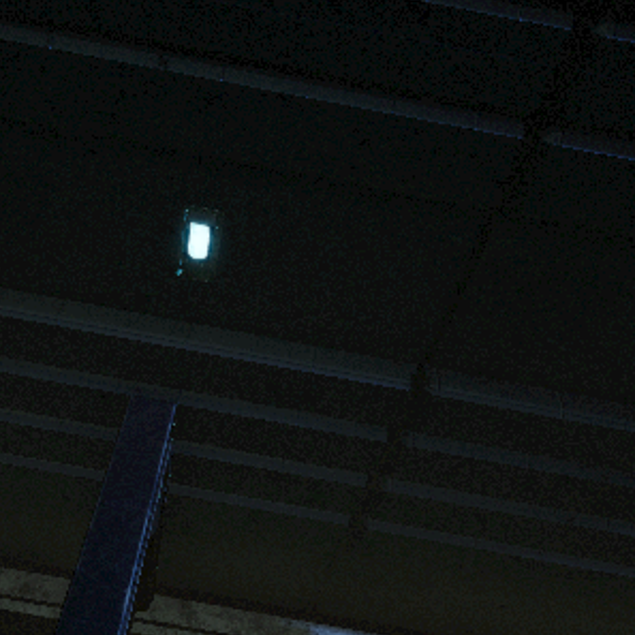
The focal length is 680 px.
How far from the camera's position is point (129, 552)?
22.0ft

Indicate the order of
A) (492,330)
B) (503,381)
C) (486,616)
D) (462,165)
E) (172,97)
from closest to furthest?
(172,97)
(462,165)
(492,330)
(503,381)
(486,616)

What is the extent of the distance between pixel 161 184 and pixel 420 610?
8632mm

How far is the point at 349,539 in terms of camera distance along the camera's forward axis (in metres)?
10.5

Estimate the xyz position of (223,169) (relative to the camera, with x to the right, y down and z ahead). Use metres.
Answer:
(-0.94, -1.44, 6.63)

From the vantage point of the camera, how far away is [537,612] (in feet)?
38.0

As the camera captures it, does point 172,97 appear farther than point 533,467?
No

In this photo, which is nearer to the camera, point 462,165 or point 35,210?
point 462,165

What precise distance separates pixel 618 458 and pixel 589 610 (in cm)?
404

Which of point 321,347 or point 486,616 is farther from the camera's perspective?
point 486,616

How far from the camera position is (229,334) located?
8.06 metres

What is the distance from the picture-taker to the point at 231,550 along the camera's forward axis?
10.8 meters

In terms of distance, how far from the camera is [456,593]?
11.3 m

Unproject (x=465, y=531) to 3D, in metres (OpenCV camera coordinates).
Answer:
(2.02, 3.00, 9.88)

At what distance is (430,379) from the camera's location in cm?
831

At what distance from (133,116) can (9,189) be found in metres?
1.74

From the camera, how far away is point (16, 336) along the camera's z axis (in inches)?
305

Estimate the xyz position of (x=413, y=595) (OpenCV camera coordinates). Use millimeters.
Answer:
(1527, 4559, 11428)

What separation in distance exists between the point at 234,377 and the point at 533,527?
15.7ft

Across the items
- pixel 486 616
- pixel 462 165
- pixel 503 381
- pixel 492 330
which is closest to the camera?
pixel 462 165

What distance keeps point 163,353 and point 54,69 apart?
11.1ft

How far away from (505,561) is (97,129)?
324 inches

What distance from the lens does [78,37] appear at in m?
5.75
